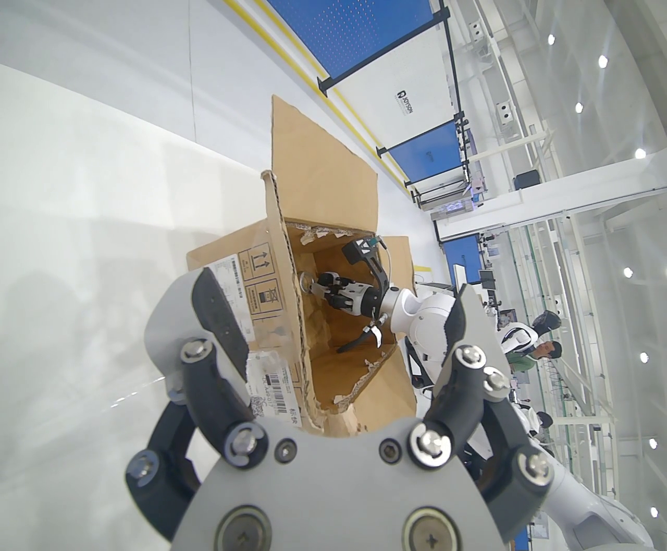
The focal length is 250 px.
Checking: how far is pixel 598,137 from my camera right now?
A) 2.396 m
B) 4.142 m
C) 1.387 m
B
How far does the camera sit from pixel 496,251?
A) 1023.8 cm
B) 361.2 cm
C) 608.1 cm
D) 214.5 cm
C
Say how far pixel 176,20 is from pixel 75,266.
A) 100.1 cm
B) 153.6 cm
B
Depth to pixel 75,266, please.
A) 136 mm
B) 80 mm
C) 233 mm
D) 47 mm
C
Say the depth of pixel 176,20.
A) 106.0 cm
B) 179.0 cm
A
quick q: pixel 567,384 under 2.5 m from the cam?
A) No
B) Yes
A
